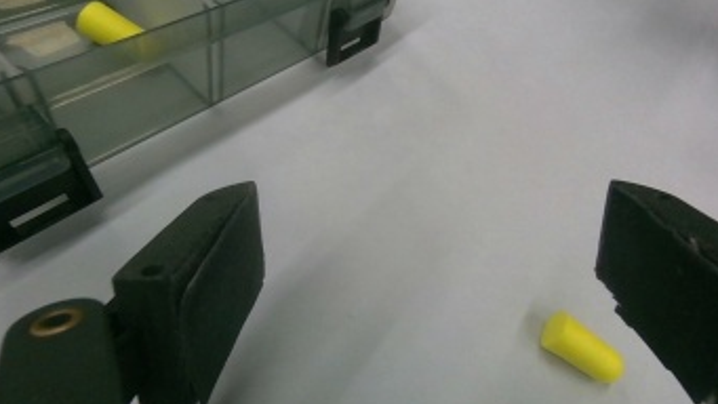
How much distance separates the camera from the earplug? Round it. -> 13 cm
